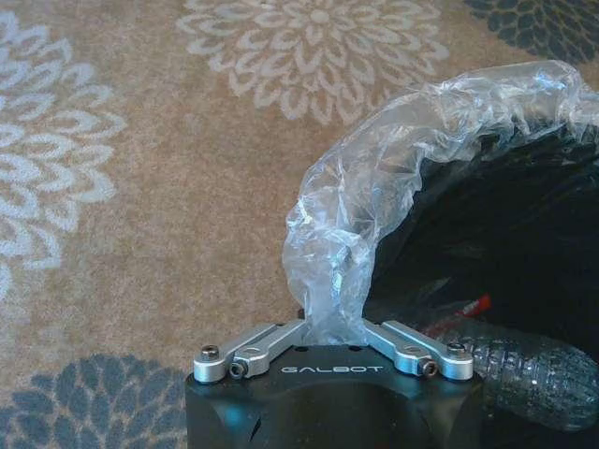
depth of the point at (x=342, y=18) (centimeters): 62.8
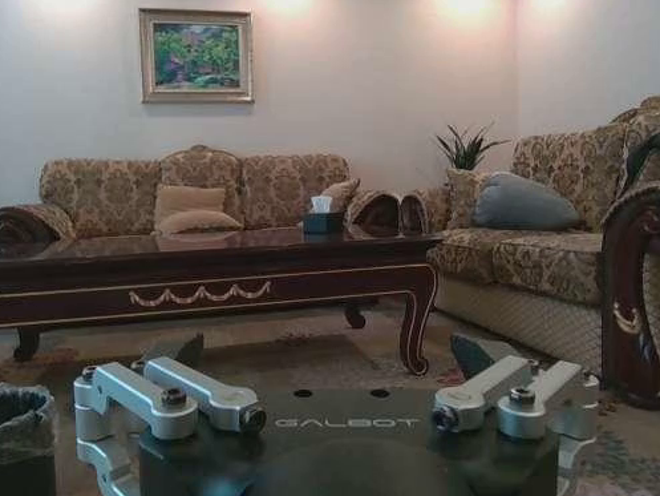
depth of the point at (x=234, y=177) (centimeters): 352.3
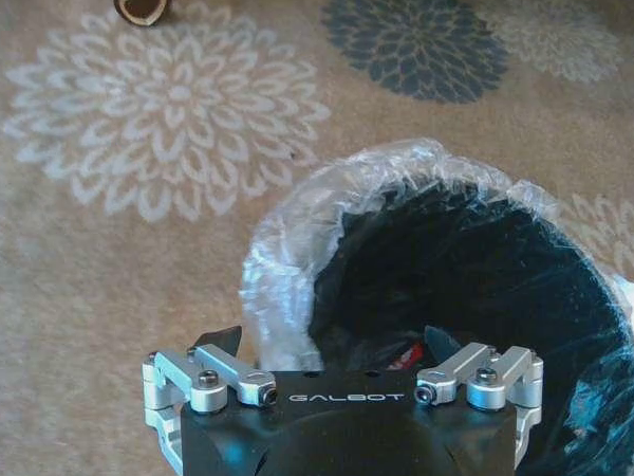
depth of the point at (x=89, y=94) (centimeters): 58.8
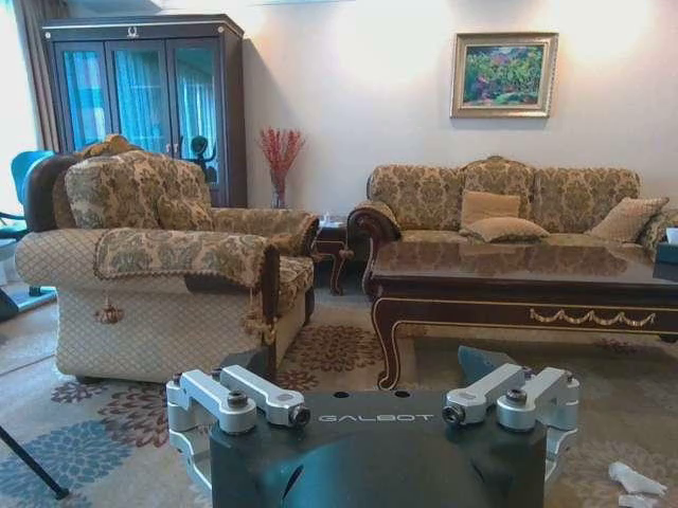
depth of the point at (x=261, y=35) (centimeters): 358.0
